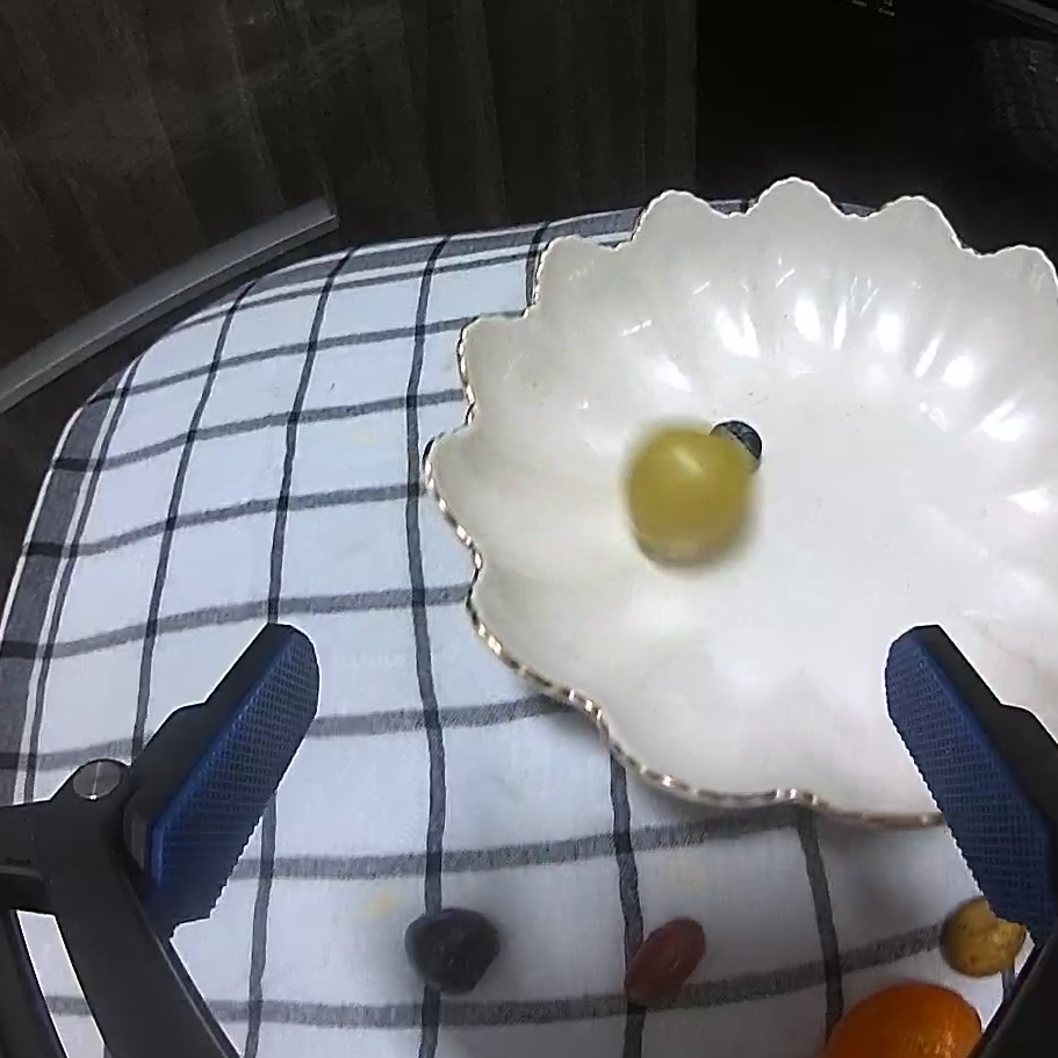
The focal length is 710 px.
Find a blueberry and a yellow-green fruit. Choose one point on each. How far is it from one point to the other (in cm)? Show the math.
Blueberry: pixel (451, 949), depth ≈ 16.3 cm
Yellow-green fruit: pixel (690, 476), depth ≈ 24.2 cm
Offset across the image ≈ 15.3 cm
Depth offset = 24.2 - 16.3 = 7.9 cm
Total distance = √(offset across the image² + depth offset²) = √(15.3² + 7.9²) = 17.2 cm
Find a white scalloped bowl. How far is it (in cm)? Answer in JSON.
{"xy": [967, 466], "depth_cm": 28.7}
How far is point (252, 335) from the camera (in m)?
0.382
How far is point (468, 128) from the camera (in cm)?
64.1
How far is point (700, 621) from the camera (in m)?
0.251
